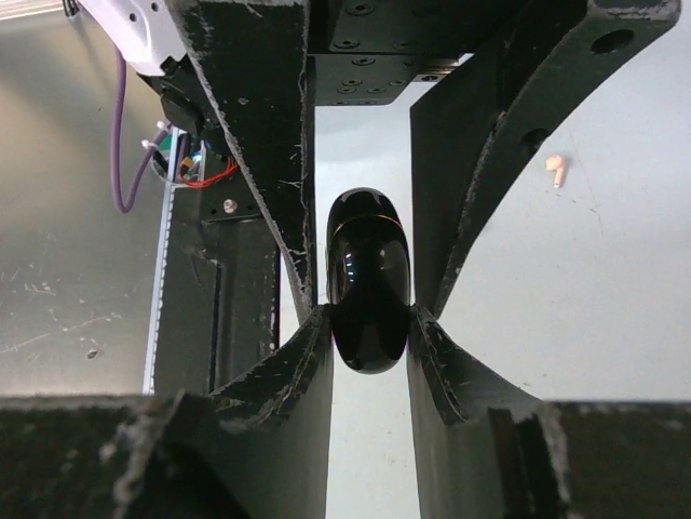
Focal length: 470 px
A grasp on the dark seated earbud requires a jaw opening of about 2.2 centimeters.
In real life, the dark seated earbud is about 5.4 centimeters long.
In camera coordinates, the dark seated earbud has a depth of 12.3 centimeters.
